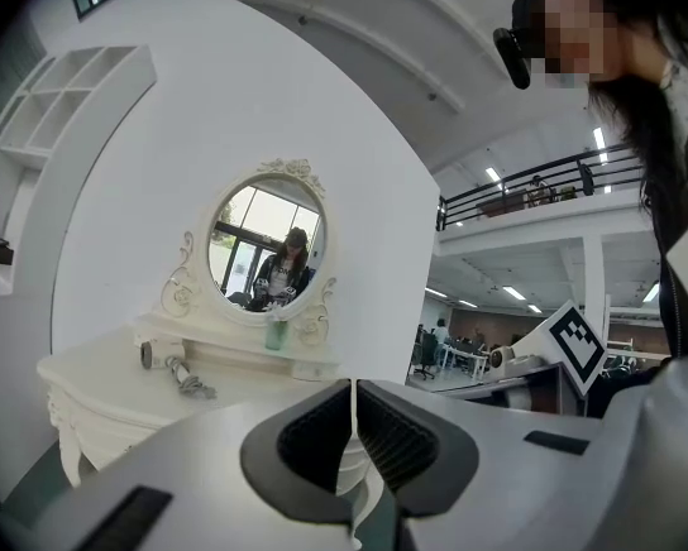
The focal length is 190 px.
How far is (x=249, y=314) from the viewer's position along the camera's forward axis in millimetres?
651

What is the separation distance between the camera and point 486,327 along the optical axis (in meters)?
4.48

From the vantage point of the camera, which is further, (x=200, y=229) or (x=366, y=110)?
(x=366, y=110)

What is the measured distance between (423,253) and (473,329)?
5254 mm

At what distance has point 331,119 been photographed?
0.80 metres

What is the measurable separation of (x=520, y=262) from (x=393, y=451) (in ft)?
12.23

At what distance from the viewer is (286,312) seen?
70.1 centimetres

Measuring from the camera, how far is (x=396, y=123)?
11.065ft

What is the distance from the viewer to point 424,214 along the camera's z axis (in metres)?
1.04

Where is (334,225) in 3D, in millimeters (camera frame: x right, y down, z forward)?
(-41, -208, 784)

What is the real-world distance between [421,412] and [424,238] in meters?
1.09

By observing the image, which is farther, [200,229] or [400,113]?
[400,113]

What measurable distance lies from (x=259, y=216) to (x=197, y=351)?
0.53 m

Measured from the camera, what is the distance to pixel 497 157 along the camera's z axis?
319.5 cm

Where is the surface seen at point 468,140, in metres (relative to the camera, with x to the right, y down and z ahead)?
(2.412, -2.741, 2.906)

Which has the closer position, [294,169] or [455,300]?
[294,169]

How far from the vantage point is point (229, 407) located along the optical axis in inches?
14.04

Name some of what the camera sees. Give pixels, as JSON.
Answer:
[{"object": "oval mirror", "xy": [264, 244]}]
